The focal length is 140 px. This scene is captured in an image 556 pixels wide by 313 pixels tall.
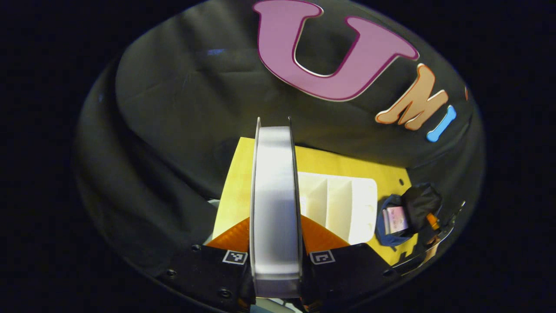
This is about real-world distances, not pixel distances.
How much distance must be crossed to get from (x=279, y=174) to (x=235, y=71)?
0.309 m

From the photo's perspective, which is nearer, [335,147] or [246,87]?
[246,87]

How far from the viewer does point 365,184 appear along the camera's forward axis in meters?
0.355

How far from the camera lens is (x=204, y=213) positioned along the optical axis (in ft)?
2.257

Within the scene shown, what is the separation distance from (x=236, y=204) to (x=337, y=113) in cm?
46.3

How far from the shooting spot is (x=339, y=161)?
0.632 m

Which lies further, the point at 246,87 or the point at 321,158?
the point at 321,158

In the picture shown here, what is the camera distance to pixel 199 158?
50.6 centimetres

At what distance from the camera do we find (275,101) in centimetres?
35.6

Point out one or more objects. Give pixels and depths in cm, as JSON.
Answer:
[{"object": "table", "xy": [232, 191], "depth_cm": 46.2}, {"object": "book", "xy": [276, 204], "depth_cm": 10.7}]

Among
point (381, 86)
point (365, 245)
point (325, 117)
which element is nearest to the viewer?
point (365, 245)

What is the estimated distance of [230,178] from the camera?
48.9 cm

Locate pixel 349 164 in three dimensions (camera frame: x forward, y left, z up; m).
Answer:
(0.631, -0.362, -0.038)

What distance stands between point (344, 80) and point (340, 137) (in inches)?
10.65

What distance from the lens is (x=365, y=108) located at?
0.320 m

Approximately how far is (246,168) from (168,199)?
40.0 centimetres

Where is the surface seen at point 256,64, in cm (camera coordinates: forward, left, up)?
(24.9, 4.8, 24.6)

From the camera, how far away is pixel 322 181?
37.0 cm
